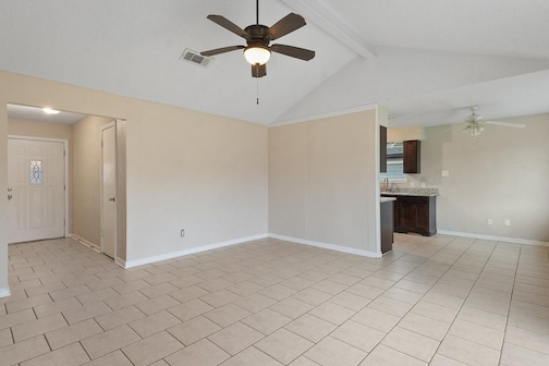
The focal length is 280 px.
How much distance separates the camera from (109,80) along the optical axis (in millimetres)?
3571

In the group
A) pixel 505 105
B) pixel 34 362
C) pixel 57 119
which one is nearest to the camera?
pixel 34 362

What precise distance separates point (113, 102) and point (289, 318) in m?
3.53

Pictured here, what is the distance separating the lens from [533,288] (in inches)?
125

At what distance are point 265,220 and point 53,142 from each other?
4710 millimetres

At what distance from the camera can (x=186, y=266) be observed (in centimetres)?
405

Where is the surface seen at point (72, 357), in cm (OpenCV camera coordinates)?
(-142, 123, 200)

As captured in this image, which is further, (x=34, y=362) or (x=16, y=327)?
(x=16, y=327)

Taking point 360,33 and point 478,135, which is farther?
point 478,135

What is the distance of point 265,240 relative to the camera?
18.8 ft

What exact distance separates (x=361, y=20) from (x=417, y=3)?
735 millimetres

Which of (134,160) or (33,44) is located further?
(134,160)

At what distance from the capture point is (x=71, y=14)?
8.63ft

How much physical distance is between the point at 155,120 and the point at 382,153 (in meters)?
3.62

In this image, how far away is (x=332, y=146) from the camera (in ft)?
16.1

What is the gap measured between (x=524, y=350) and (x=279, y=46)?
9.91ft

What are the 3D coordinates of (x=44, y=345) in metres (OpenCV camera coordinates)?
(-1.74, 1.23, 2.16)

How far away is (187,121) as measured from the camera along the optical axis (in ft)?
15.3

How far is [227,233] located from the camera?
5.30 meters

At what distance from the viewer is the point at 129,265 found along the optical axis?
3.98m

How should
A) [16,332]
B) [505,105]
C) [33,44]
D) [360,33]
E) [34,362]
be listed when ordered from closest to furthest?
[34,362] < [16,332] < [33,44] < [360,33] < [505,105]

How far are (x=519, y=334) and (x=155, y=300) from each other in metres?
3.27

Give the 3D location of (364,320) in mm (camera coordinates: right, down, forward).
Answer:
(797, 1220, 2496)
